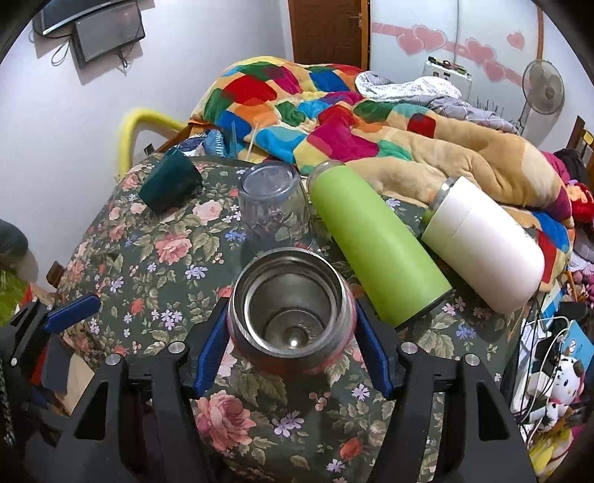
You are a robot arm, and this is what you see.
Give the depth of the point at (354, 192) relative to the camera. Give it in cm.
20.0cm.

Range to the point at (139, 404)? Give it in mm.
56mm.

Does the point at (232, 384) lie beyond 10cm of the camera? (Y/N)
Y.

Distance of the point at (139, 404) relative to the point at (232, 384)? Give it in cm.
13.7cm.

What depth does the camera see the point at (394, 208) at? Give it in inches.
10.2in.

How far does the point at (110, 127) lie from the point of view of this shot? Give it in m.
0.818m.

